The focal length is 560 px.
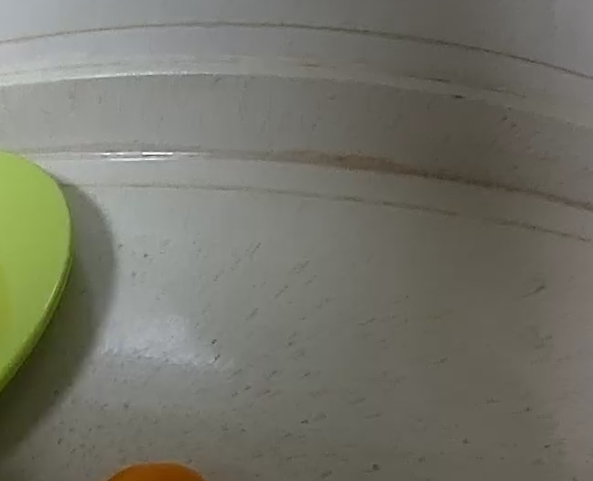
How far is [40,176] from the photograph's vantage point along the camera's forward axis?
0.213 metres

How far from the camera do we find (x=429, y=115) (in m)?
0.249

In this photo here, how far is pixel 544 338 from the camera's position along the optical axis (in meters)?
0.190

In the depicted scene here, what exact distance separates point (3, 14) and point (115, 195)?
11.3 cm

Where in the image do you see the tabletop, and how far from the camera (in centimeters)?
[452,395], 16.6 centimeters

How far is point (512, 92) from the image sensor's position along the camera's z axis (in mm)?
246

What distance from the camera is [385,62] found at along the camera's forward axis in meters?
0.247

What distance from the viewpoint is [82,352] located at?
0.548 feet

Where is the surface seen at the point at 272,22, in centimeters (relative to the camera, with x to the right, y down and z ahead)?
(-0.5, -9.9, 24.5)

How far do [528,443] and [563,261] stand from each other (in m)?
0.100

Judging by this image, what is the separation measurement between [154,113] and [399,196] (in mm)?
117

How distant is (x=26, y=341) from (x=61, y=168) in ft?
0.463

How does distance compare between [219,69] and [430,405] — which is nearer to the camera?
[430,405]

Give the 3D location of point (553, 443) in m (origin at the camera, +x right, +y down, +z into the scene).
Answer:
(0.083, 0.055, 0.154)

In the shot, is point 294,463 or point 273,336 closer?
point 294,463

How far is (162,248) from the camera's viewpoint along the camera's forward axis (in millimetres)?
212

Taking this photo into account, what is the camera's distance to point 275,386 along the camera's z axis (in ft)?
0.533

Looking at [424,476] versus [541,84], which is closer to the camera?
[424,476]
